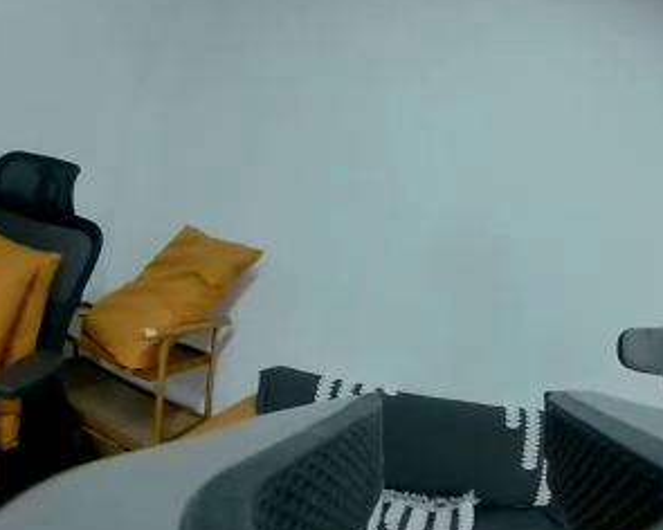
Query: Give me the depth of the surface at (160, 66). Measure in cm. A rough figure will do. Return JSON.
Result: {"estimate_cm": 136}
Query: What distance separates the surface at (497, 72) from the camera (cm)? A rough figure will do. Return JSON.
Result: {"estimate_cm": 96}
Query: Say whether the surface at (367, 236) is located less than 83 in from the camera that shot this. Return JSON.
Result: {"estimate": true}
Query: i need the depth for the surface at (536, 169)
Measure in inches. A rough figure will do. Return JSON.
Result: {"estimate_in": 36}
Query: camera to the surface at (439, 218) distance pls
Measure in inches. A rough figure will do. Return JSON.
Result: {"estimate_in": 40}
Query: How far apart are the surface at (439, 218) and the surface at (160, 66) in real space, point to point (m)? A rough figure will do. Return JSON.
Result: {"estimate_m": 1.34}
